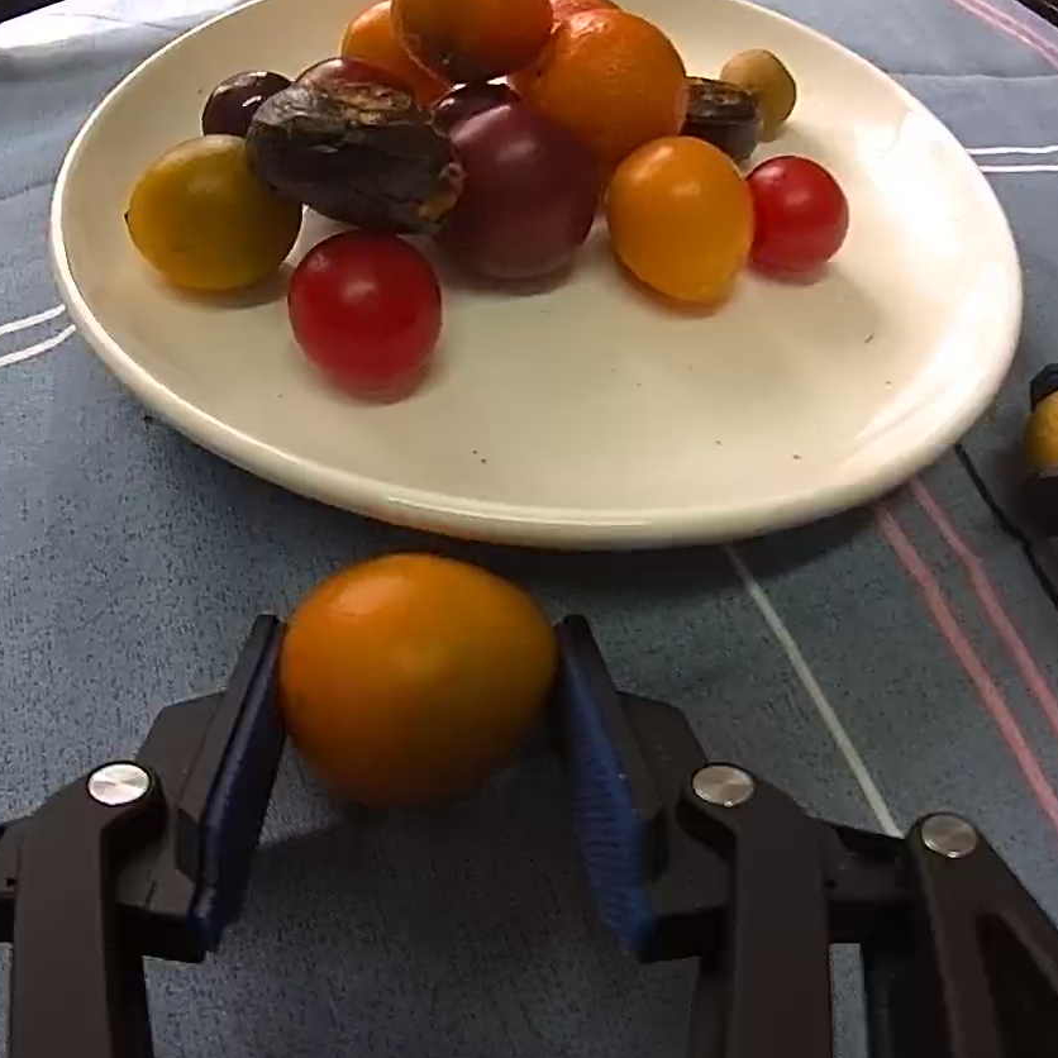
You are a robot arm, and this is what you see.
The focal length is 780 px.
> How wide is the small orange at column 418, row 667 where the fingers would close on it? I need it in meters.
0.038 m
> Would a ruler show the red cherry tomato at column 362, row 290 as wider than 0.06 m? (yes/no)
No
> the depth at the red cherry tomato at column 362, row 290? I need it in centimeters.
14.6 cm
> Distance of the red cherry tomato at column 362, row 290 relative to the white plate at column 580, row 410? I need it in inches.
2.0 in
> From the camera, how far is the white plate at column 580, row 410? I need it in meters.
0.158 m
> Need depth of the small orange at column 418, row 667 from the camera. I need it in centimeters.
9.7 cm
